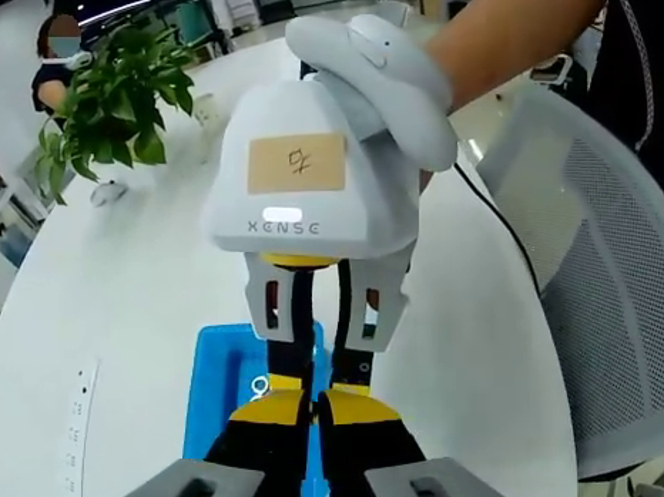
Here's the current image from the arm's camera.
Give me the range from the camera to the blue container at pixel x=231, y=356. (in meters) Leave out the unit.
0.300
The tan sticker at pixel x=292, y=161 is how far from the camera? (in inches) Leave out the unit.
2.9
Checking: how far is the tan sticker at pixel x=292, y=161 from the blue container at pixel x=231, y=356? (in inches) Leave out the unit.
10.8
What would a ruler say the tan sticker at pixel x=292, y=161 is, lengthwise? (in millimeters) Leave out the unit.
25
